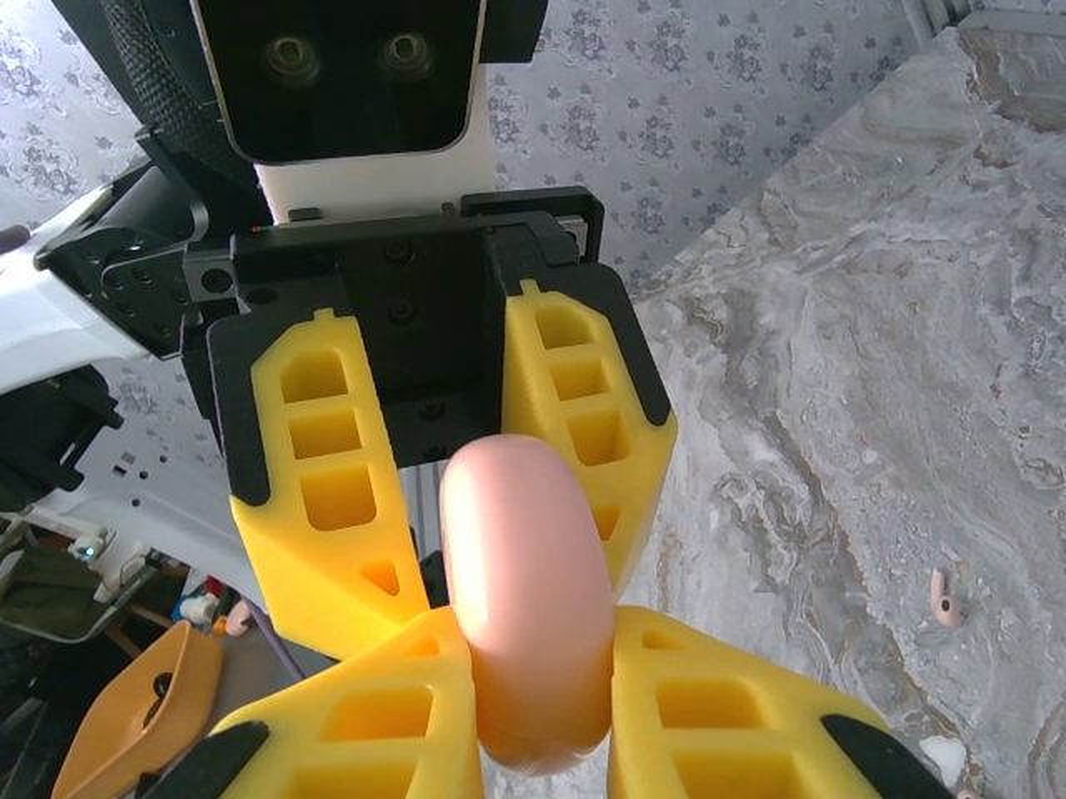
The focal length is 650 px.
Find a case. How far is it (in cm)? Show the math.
Position in the image: (525, 600)
Edge pixels: (495, 437), (568, 758)
Apparent size = sqrt((568 - 495)^2 + (758 - 437)^2) = 329 px
Actual size ≈ 4.2 cm
Distance = focal length * actual size / apparent size = 650 * 4.2 / 329 = 8.3 cm
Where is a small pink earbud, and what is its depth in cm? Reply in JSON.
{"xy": [945, 600], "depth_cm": 34.3}
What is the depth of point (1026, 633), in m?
0.318
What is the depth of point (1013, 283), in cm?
43.1
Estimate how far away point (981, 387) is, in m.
0.404
